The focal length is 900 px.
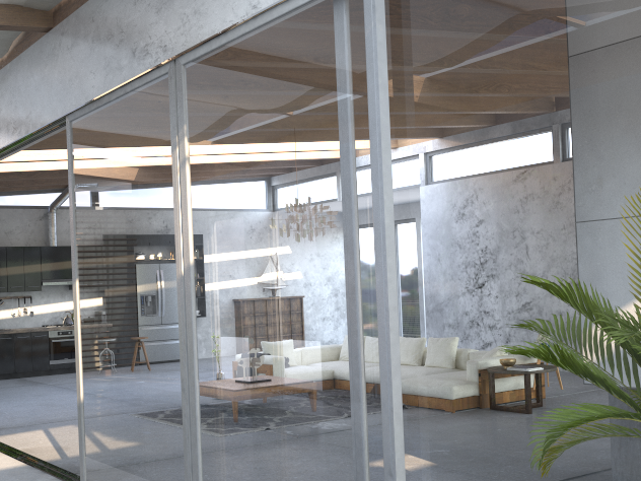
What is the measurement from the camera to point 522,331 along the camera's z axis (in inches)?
123

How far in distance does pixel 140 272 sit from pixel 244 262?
1306 mm

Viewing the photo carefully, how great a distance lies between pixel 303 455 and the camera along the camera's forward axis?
13.5 feet

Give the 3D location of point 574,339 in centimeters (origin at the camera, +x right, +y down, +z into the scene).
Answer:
(84, 33, 295)

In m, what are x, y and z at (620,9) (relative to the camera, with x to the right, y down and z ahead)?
(0.93, -0.71, 2.81)

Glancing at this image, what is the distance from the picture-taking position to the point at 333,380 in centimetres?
393

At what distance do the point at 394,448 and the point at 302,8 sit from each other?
1.98 metres

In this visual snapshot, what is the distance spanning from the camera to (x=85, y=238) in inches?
252

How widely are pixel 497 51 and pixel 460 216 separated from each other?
2.02ft

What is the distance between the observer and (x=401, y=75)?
12.0ft

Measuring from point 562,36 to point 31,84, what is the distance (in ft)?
17.5

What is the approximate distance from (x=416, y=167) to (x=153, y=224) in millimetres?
2328

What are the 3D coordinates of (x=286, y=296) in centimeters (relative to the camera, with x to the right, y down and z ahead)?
(-16, 27, 424)

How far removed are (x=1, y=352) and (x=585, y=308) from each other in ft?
46.2

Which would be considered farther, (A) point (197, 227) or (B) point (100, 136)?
(B) point (100, 136)

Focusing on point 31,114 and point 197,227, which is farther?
point 31,114

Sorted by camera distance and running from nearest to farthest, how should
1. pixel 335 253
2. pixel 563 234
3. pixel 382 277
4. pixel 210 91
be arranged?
pixel 563 234, pixel 382 277, pixel 335 253, pixel 210 91

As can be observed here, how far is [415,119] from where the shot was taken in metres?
3.60

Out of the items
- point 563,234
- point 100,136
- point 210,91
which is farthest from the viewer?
point 100,136

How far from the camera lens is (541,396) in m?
3.07

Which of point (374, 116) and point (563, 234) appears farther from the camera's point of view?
point (374, 116)

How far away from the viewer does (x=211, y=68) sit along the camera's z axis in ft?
15.8

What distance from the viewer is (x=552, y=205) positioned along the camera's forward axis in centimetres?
303
